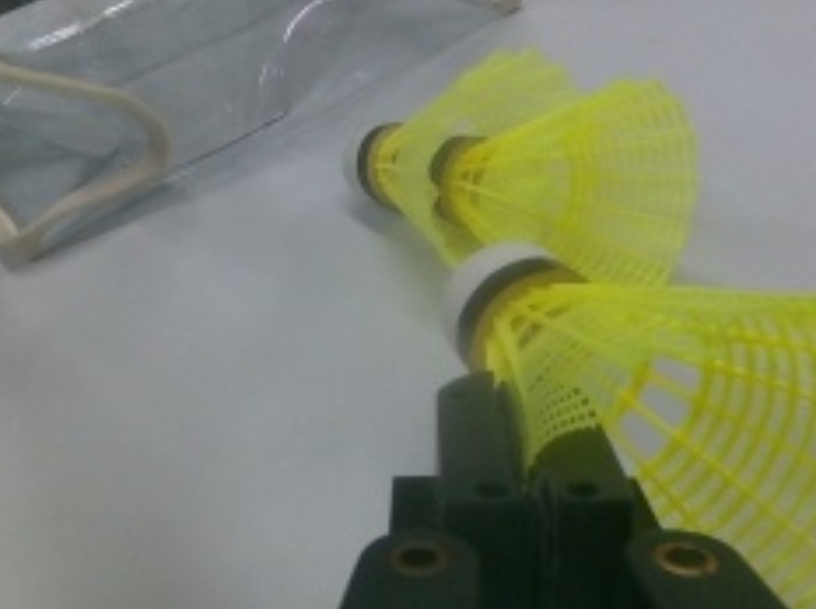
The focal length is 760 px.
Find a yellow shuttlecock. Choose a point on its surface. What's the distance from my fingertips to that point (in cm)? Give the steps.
Where the fingertips would meet: at (497, 432), depth ~ 11.2 cm
Yellow shuttlecock: at (527, 162), depth ~ 20.3 cm
Ahead = object depth - fingertip depth = 20.3 - 11.2 = 9.1 cm
Right of the fingertips ~ 1.5 cm
Down from the fingertips ~ -6.6 cm
Straight-line distance = sqrt(ahead**2 + right**2 + down**2) = sqrt(9.1**2 + 1.5**2 + (-6.6)**2) = 11.3 cm
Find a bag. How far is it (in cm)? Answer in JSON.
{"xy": [64, 82], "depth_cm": 23.5}
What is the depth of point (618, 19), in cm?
32.9
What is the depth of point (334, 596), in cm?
16.9
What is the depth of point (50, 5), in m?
0.455
